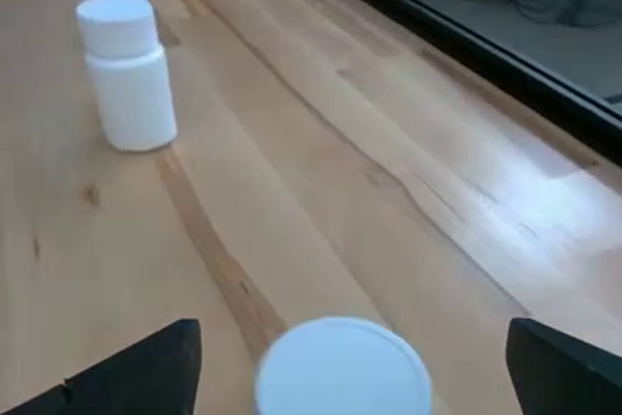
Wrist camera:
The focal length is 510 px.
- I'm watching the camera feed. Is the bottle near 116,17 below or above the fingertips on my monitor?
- Above.
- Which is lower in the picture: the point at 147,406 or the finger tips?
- The point at 147,406.
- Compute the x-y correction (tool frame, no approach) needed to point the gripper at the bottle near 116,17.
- 4.2 in left, 3.1 in up.
